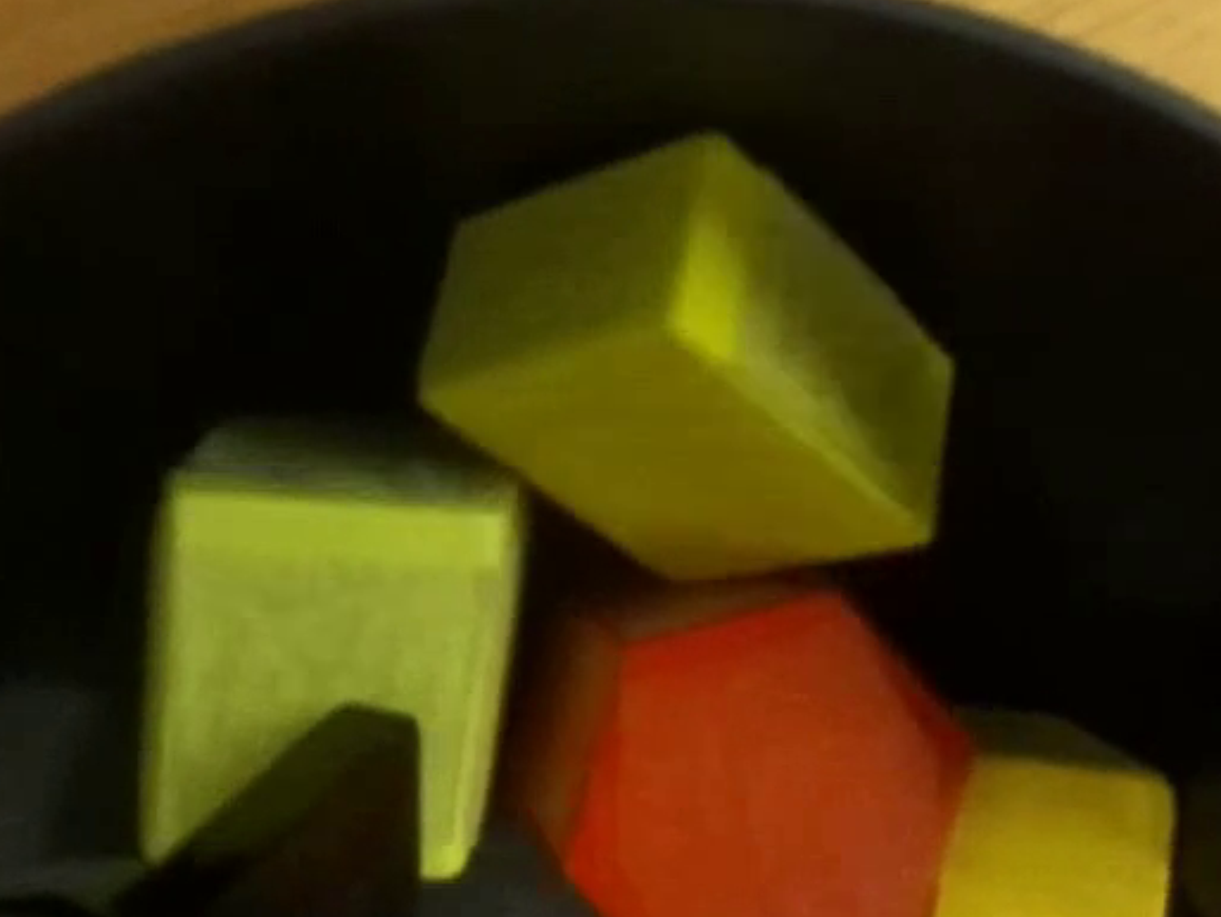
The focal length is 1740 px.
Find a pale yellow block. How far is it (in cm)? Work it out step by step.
Pixel: (307, 623)
Edge pixels: (148, 630), (513, 658)
Apparent span = sqrt((513 - 148)^2 + (658 - 630)^2) = 366 px
Actual span ≈ 3.0 cm
Distance = focal length * actual span / apparent span = 1740 * 3.0 / 366 = 14.3 cm
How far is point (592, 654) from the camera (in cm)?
15.2
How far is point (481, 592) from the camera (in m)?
0.14
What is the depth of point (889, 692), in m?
0.14
